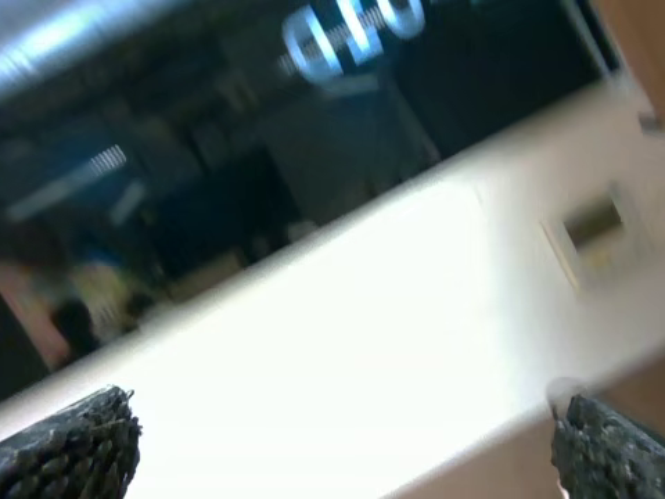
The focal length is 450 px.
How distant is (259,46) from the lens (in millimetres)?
705

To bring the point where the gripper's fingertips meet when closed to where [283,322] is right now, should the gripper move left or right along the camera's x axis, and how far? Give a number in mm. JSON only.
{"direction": "left", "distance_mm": 76}

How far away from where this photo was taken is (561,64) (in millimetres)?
688

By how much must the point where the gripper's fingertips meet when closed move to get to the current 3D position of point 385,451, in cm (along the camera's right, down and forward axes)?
(7.8, 27.0, 58.1)

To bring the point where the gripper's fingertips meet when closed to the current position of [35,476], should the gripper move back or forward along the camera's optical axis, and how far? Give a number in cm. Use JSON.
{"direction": "back", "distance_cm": 2.7}

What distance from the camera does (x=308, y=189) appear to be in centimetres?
71.6

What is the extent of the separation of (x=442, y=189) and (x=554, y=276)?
0.21 m

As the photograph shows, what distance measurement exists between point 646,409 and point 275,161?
2.114 feet

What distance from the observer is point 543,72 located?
2.264 ft

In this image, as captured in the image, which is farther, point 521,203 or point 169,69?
point 169,69

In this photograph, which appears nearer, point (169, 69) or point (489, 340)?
point (489, 340)

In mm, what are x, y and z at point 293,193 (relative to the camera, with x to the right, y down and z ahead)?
(-62, -89, 717)

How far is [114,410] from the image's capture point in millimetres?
89

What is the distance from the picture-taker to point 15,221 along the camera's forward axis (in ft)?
2.43

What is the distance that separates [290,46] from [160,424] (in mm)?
613

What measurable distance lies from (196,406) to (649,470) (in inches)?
27.37

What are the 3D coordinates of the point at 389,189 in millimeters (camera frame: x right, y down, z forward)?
(92, -95, 709)

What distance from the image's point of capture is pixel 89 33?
67.3cm

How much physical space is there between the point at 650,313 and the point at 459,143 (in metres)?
0.39

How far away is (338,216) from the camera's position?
0.71 metres

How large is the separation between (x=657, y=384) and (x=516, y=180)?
0.36m

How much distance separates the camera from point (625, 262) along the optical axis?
658 millimetres

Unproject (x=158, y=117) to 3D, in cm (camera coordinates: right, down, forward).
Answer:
(-27.4, -20.9, 71.8)

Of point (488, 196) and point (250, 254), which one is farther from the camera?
point (250, 254)

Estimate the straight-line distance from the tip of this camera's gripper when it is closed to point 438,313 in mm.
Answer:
598
